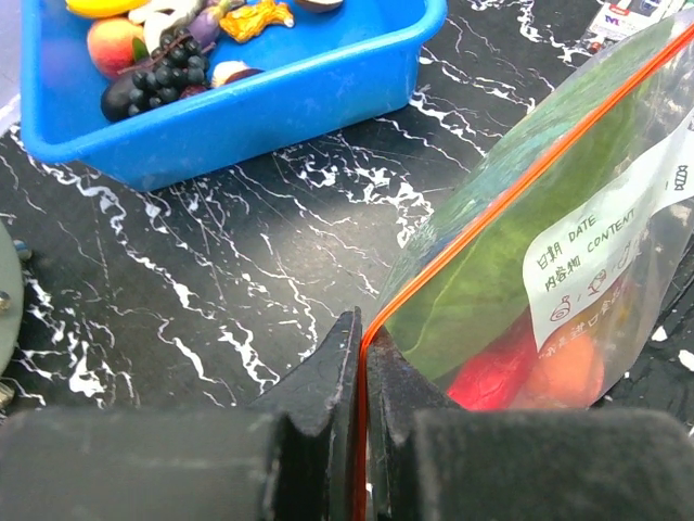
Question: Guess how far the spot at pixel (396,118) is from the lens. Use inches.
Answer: Approximately 20.1 inches

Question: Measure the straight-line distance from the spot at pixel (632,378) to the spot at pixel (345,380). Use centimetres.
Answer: Approximately 37.6 centimetres

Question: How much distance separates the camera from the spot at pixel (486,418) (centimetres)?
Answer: Approximately 3.3 centimetres

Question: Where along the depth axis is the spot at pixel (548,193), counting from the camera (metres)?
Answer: Approximately 0.157 metres

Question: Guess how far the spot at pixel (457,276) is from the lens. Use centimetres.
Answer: Approximately 15.8 centimetres

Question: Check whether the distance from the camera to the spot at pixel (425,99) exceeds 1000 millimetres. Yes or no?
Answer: No

